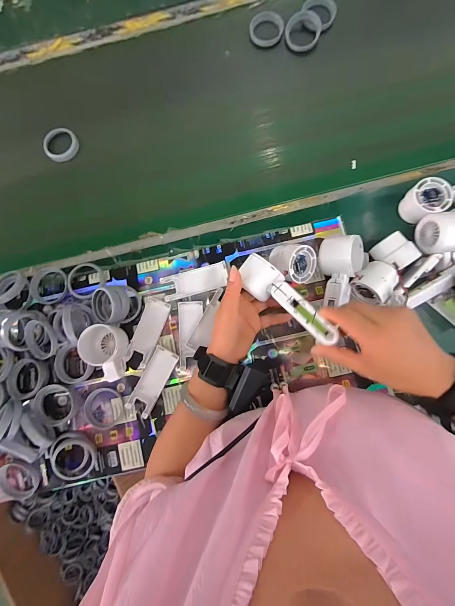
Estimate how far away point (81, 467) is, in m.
0.420
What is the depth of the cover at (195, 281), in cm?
45.0
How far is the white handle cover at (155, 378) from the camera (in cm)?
43.6
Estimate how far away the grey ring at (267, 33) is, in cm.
52.0
